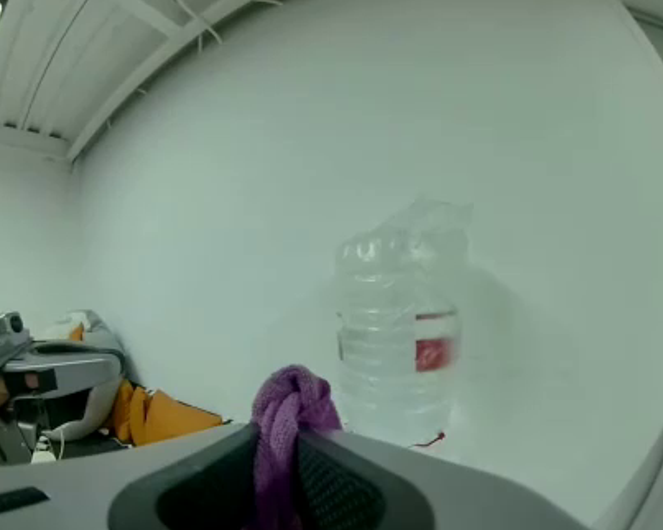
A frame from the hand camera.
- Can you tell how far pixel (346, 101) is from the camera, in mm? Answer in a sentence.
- The depth of pixel (346, 101) is 887mm.
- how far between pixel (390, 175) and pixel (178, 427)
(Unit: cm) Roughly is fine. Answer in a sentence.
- Going straight from pixel (390, 175) to pixel (178, 427) covers 127cm.
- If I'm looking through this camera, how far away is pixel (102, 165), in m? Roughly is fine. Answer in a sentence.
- Pixel (102, 165) lies at roughly 1.55m from the camera.
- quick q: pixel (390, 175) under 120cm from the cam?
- yep
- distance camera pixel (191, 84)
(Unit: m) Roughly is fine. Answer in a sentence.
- The depth of pixel (191, 84) is 1.22m.
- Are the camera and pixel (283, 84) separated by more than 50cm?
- yep
